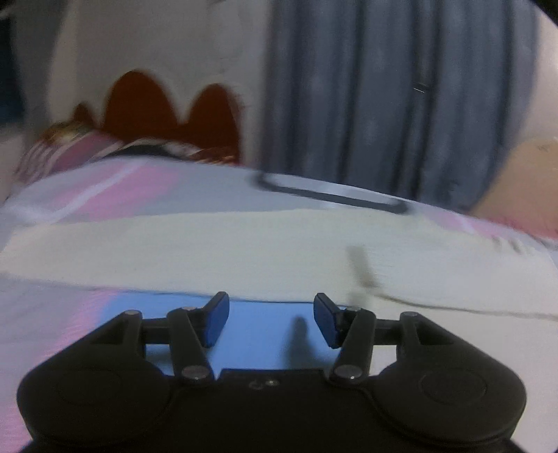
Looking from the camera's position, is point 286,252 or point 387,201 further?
point 387,201

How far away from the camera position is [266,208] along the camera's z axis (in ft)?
1.032

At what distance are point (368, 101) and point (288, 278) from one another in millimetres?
1084

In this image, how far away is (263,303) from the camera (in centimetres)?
18.9

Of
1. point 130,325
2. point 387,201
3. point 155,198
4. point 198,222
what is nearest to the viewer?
point 130,325

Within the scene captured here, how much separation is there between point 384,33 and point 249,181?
1061 millimetres

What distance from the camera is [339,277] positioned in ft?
0.719

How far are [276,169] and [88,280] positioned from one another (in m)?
1.132

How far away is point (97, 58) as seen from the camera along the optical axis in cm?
109.7

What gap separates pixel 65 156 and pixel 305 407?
135.8 centimetres

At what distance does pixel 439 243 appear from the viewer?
28.0 cm

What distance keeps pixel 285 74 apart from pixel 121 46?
106.8 centimetres

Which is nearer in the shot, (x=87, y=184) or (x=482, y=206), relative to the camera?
(x=87, y=184)

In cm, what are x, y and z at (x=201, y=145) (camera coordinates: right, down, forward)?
(-37.2, -47.3, 125.7)

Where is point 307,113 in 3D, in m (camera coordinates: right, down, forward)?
(0.154, -0.543, 1.048)

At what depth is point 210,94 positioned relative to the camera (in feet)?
3.730

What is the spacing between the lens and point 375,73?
91.5 cm

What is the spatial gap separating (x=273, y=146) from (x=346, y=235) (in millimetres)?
1004

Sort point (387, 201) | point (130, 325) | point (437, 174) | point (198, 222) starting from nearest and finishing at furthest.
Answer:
point (130, 325), point (198, 222), point (387, 201), point (437, 174)

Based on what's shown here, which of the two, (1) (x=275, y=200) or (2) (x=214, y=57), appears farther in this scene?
(2) (x=214, y=57)

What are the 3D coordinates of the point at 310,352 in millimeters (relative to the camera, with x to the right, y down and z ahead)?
(24, 75, 155)

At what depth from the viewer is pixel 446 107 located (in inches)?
34.47

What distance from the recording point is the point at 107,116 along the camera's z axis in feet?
4.092
